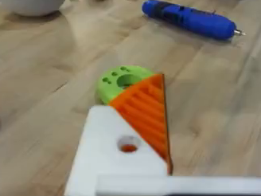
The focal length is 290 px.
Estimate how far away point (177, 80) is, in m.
0.467
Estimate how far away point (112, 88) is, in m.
0.406
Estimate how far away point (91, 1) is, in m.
0.685
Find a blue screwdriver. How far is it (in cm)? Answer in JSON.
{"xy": [191, 17], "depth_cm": 58.1}
